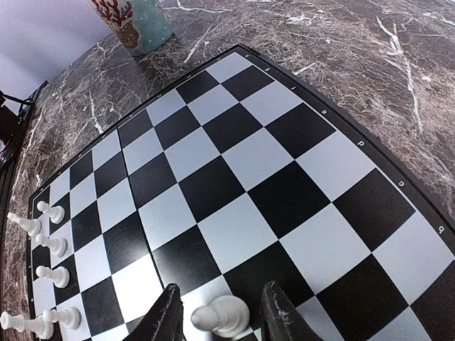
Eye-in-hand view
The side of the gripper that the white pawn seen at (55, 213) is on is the left.
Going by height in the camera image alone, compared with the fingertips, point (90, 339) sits lower.
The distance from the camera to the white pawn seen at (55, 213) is 7 inches.
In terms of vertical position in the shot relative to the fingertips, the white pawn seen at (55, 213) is further up.
